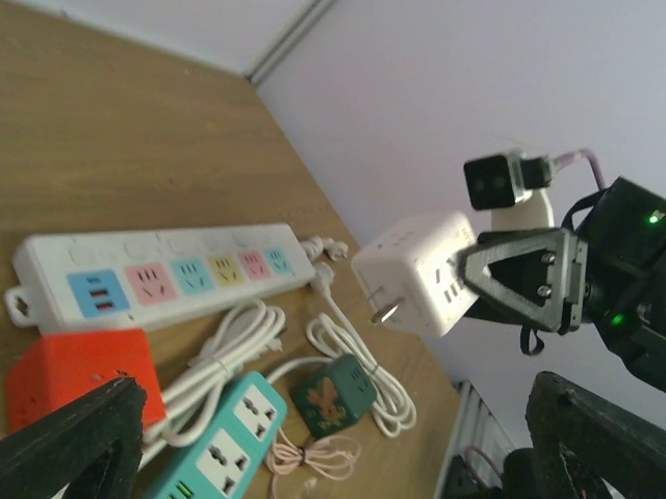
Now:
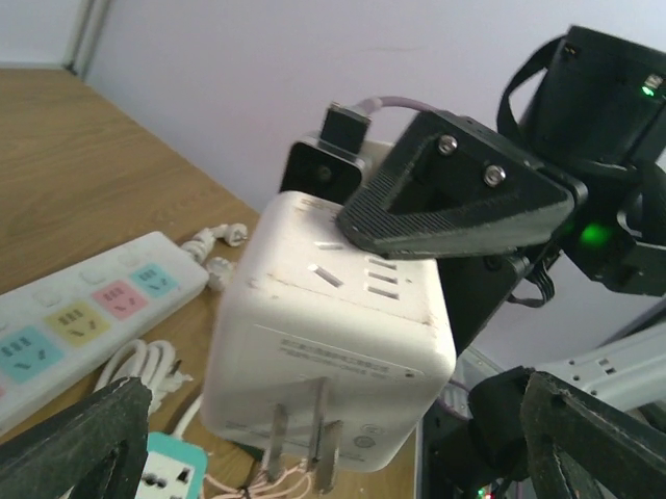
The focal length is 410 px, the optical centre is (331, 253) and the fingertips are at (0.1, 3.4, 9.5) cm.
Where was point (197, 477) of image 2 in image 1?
[278, 420]
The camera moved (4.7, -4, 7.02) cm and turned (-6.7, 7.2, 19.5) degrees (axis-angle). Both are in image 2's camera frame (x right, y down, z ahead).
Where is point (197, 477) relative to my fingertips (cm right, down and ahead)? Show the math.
Same point in image 1: (278, 420)
Lens distortion: small
With the camera's turn undone = (278, 420) rotated by (6.7, -7.2, -19.5) degrees = (279, 386)
Shift in y = 386 − 477 = -91 px
Pixels from centre = 386 − 253 = 133 px
Depth = (focal length × move down − pixels from centre × move ahead) ÷ shift = (410 × (-4) − 133 × 7.02) ÷ (-91) = (-1640 − 933.66) ÷ (-91) = -2573.66 ÷ (-91) = 28.3 cm
Right of the camera ≈ -9.4 cm
Down from the camera ≈ 15.7 cm
From the fingertips = (right, down, depth) − fingertips = (-9.4, 15.7, 28.3) − (0.1, 3.4, 9.5) = (-9.5, 12.3, 18.8) cm
Between the fingers? no
